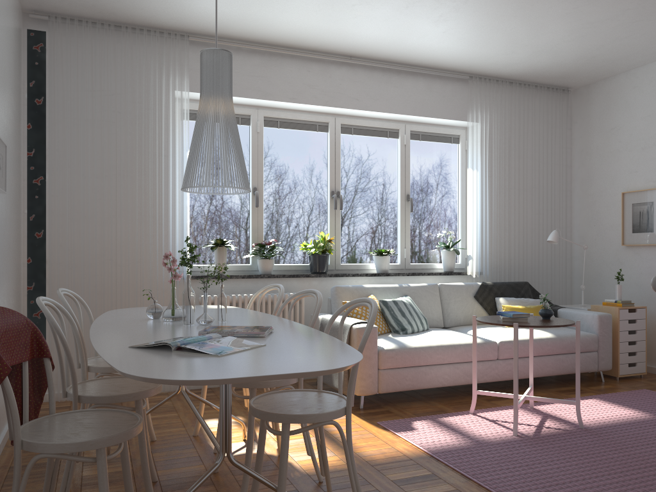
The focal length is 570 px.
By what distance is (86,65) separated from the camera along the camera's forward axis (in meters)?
4.31

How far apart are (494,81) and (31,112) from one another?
4224 millimetres

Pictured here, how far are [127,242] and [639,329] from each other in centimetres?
446

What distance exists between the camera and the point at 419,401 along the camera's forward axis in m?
4.27

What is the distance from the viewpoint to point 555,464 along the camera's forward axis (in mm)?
2959

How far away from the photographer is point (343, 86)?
5193 millimetres

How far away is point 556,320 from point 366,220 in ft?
7.55

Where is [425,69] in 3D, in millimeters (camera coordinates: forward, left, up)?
(5517, -943, 1811)

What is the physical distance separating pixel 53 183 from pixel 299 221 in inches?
82.3

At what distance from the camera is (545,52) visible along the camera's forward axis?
16.6ft

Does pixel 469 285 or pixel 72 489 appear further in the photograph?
pixel 469 285

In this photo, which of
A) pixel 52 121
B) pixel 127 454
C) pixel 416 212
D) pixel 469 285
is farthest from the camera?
pixel 416 212

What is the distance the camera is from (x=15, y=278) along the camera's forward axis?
152 inches

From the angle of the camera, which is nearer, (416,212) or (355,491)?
(355,491)

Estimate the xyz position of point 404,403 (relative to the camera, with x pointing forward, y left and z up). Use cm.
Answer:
(423, -57, -110)

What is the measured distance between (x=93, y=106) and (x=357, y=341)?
2.68 meters

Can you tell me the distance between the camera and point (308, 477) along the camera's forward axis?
281 cm

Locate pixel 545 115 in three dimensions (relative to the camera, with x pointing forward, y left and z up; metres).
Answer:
(5.97, -2.29, 1.47)

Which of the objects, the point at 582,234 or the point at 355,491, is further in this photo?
the point at 582,234

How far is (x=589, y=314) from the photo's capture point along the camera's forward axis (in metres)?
4.95

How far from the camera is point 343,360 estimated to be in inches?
69.3

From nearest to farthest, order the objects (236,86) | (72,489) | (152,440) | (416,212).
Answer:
1. (72,489)
2. (152,440)
3. (236,86)
4. (416,212)

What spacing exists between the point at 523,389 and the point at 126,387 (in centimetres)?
332
